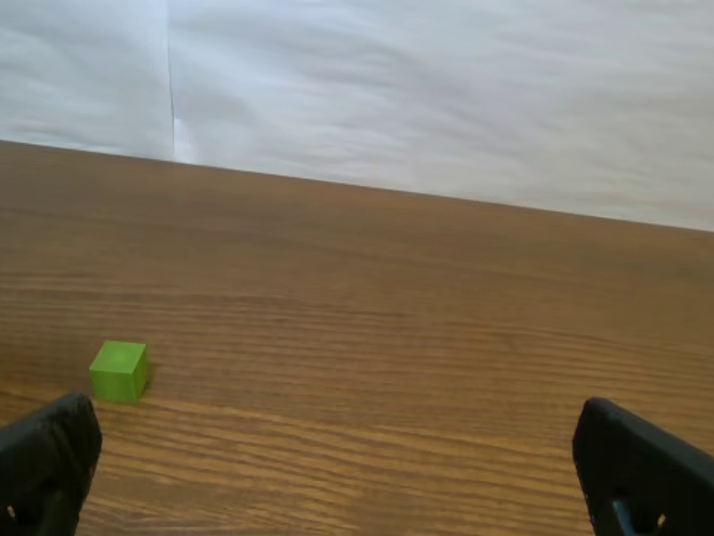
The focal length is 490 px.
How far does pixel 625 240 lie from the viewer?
602mm

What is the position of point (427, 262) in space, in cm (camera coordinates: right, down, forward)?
(7.1, -0.5, 49.7)

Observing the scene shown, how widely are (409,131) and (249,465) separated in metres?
0.453

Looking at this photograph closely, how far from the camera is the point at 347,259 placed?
479 mm

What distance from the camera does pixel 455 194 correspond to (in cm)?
64.9

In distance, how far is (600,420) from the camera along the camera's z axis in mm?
91

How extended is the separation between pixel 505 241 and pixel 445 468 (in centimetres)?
32.6

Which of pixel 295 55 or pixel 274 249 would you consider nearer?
pixel 274 249

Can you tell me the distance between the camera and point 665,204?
64.8cm

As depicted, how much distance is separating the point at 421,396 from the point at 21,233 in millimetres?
395

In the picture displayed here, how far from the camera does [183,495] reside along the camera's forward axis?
251mm

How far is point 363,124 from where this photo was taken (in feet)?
1.974

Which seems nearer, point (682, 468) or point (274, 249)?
point (682, 468)

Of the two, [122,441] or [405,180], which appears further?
[405,180]

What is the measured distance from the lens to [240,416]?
30.0 centimetres

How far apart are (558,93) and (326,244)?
32.9cm

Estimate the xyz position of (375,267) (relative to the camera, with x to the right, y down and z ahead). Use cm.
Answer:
(1.7, -0.1, 47.5)
